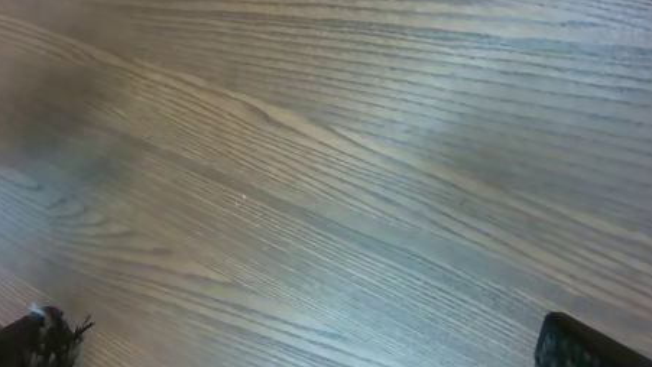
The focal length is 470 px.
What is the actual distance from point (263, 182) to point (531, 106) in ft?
0.704

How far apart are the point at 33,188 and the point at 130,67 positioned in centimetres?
19.1

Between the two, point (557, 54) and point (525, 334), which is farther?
point (525, 334)

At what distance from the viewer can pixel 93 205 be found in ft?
1.552

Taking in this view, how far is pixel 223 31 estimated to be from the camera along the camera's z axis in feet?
1.285

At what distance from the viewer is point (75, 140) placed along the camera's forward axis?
46.8 cm

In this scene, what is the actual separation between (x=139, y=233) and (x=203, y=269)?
7.8 cm

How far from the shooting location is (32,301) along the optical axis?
0.528 metres

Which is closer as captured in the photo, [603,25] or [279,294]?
[603,25]

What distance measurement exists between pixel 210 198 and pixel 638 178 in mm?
326

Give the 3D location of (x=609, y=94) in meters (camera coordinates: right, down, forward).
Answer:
(0.182, -0.057, 0.302)

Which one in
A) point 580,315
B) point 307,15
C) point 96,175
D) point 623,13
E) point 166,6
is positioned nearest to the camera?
point 623,13

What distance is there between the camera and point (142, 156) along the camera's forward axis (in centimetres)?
44.1

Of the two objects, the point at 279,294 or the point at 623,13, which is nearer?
the point at 623,13

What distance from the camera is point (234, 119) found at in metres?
0.400

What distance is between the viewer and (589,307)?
0.327 meters

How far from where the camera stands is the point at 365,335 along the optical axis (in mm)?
388

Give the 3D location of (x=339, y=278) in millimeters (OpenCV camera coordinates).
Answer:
(10, 77, 389)

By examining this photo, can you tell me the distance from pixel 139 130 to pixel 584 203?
37.5cm

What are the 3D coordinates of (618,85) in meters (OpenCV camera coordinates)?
(0.186, -0.062, 0.300)

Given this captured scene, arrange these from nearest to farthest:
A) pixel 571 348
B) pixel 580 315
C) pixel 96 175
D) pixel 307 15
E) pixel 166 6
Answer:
pixel 571 348
pixel 580 315
pixel 307 15
pixel 166 6
pixel 96 175

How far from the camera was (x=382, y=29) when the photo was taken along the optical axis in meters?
0.346

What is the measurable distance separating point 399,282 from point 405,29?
7.56 inches
